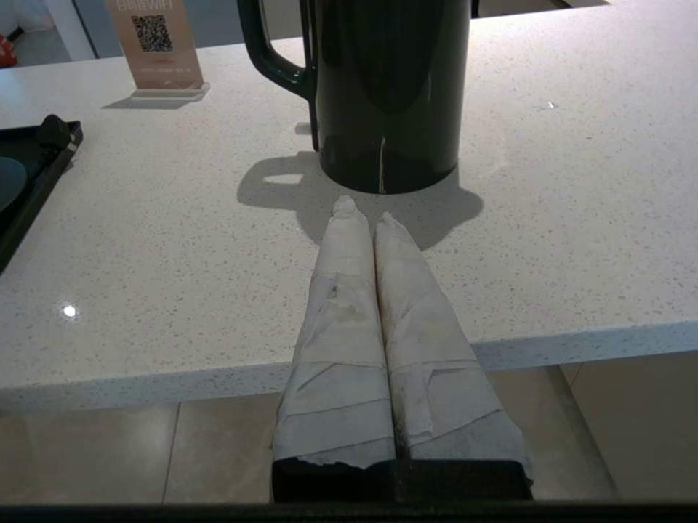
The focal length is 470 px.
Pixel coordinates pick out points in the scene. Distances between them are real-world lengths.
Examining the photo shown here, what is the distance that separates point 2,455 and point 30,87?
3.268 feet

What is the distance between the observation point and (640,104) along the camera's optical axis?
521 mm

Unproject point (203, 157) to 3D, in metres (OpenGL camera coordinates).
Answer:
(-0.154, 0.110, -0.493)

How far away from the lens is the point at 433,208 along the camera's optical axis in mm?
414

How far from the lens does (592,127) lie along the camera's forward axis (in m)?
0.495

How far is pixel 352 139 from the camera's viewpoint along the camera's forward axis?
410mm

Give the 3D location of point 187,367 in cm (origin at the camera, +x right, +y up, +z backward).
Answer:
(-10.8, -7.1, -31.0)

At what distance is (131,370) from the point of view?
310 mm

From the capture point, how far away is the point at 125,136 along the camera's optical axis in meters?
0.537

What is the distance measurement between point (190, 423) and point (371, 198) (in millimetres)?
993

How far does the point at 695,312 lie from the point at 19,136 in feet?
2.242

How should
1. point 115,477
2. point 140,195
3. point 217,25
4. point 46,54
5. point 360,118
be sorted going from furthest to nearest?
point 46,54, point 217,25, point 115,477, point 140,195, point 360,118

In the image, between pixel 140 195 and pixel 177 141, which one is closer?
pixel 140 195

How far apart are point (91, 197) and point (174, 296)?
0.180m

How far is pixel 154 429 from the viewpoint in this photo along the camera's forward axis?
1186mm

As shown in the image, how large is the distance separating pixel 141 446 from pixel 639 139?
3.972 feet

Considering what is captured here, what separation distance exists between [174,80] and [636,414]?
1000 millimetres

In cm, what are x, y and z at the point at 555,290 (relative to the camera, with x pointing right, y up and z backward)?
(14.9, -2.1, -34.4)

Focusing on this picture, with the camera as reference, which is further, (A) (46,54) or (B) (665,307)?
(A) (46,54)

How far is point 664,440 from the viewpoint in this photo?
0.867m

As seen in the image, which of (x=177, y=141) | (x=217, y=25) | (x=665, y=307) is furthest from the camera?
(x=217, y=25)

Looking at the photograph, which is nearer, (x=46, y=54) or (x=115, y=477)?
(x=115, y=477)

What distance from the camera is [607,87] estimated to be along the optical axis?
1.821 feet
